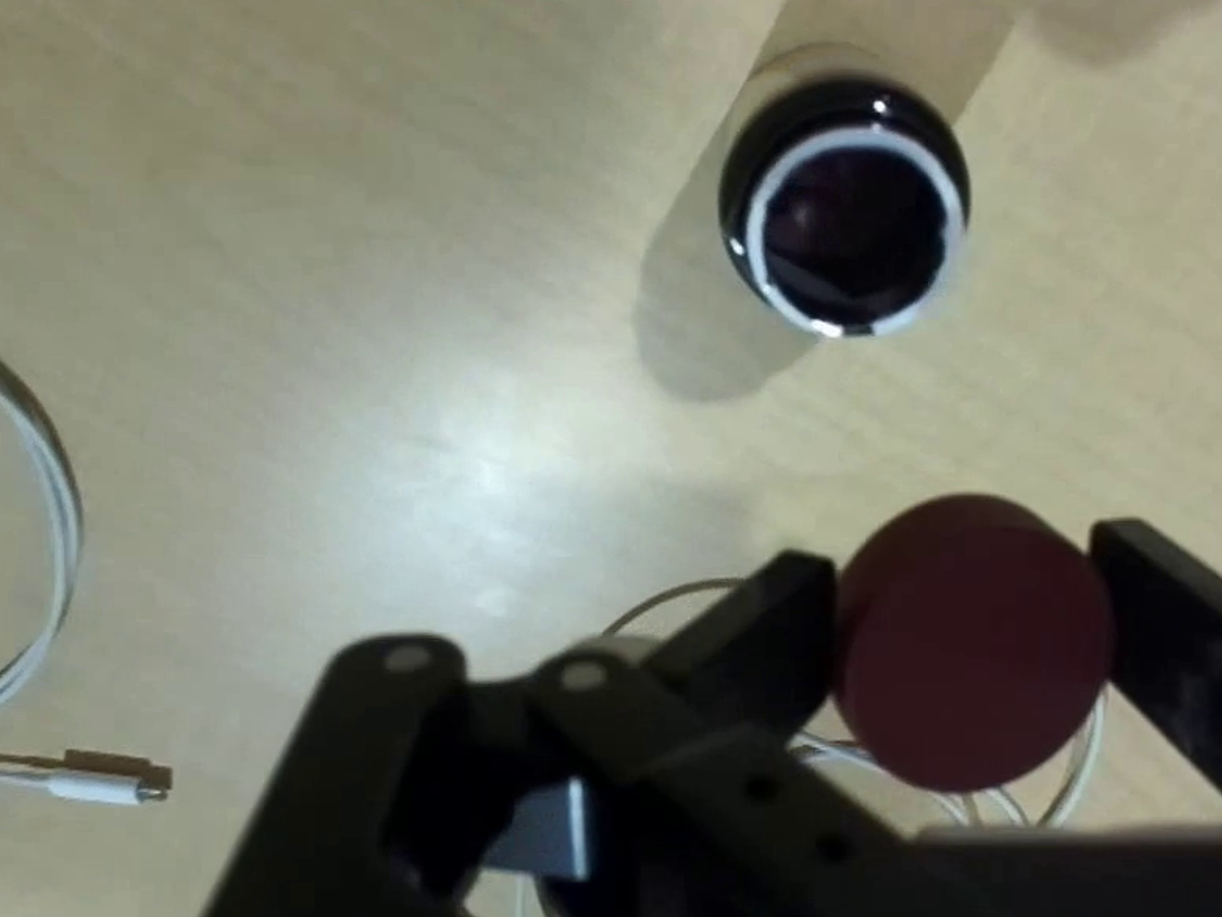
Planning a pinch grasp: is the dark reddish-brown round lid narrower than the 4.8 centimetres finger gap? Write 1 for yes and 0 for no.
1
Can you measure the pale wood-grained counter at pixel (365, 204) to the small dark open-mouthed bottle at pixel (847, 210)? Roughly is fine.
14 centimetres
